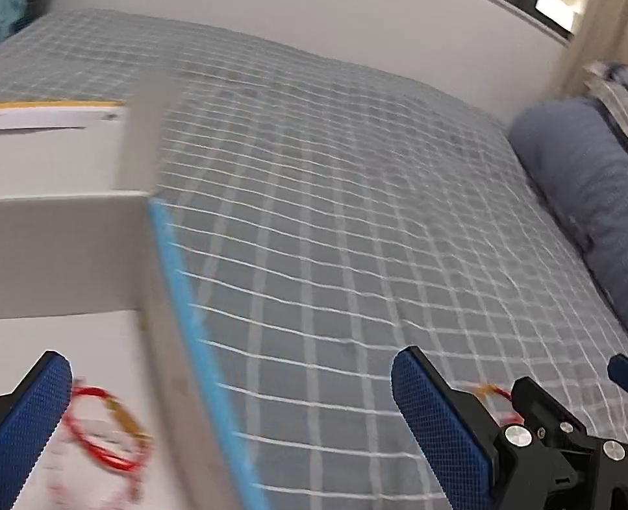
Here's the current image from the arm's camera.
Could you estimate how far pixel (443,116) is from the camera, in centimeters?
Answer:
104.3 cm.
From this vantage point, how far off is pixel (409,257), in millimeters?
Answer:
533 mm.
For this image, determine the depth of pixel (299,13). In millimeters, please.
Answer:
1018 mm.
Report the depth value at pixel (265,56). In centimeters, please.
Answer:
96.6 cm.
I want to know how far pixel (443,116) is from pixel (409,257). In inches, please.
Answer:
27.0 in.
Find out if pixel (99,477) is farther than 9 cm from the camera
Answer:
Yep.
